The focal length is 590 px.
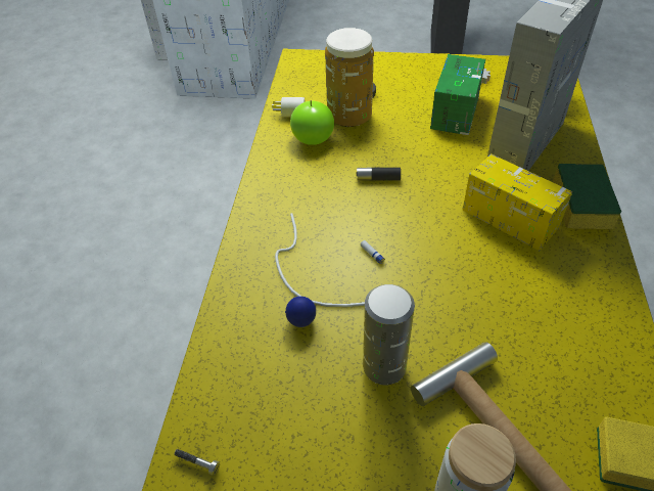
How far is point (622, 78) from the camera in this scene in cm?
237.8

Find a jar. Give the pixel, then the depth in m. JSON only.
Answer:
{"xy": [477, 460], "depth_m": 0.524}

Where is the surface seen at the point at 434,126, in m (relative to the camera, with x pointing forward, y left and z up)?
(1.029, -0.189, 0.209)

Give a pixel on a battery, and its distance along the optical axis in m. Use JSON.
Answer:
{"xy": [378, 174], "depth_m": 0.935}

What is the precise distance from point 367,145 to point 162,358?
0.882m

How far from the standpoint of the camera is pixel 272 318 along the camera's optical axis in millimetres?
774

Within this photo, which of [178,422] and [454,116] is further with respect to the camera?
[454,116]

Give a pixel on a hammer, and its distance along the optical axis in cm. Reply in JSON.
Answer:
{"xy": [486, 410], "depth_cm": 65.2}

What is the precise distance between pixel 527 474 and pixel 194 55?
202.1 centimetres

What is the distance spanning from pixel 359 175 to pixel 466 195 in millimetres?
172

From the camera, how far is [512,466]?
51.9 cm

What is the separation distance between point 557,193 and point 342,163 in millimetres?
345

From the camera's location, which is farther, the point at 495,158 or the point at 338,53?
the point at 338,53

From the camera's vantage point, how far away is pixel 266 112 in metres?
1.087

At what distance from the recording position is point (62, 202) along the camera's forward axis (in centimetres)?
198.4

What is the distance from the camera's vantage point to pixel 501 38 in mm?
2619

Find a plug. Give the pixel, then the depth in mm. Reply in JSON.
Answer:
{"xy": [287, 105], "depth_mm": 1048}

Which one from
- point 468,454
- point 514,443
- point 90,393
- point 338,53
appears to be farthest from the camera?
point 90,393

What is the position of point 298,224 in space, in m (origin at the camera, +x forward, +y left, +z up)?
(0.889, 0.043, 0.032)

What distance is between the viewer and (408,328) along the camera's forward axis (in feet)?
2.058

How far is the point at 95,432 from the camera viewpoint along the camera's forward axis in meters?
1.426
